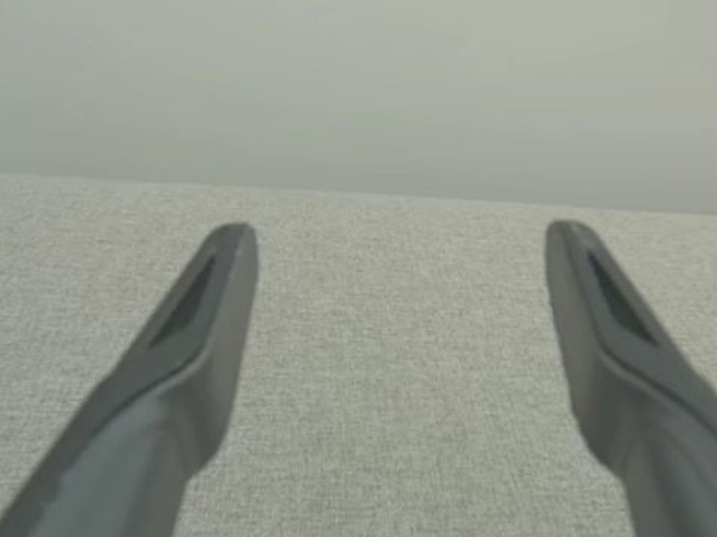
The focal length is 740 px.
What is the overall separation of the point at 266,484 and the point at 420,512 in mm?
54

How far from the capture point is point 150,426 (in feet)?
0.248

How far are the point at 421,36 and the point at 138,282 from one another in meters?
0.390

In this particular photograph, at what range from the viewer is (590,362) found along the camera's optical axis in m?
0.086

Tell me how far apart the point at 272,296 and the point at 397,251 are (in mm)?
84

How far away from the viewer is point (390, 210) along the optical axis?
0.462m

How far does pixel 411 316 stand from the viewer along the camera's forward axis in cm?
35.3

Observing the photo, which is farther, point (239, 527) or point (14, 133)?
point (14, 133)

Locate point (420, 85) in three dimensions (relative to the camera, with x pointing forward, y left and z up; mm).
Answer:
(664, -57, 170)

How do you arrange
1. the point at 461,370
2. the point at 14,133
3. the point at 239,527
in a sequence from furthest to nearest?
the point at 14,133
the point at 461,370
the point at 239,527

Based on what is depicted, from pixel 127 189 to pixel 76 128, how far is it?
281 mm

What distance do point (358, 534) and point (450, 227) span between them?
0.227 m

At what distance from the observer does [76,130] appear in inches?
27.19

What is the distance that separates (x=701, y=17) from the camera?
62.8 centimetres

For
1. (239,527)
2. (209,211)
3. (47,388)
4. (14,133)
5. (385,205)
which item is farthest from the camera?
(14,133)

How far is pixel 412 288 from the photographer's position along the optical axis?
1.227 feet

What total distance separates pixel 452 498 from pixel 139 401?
0.211 metres

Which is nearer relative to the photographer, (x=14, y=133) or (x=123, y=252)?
(x=123, y=252)

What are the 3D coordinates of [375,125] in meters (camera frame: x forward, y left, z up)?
(0.688, -0.016, 0.136)

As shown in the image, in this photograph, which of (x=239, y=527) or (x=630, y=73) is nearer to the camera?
(x=239, y=527)

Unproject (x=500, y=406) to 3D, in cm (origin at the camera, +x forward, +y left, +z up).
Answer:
(30.8, -5.8, -5.6)

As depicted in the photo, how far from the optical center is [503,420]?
11.86 inches

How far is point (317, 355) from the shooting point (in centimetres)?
32.2
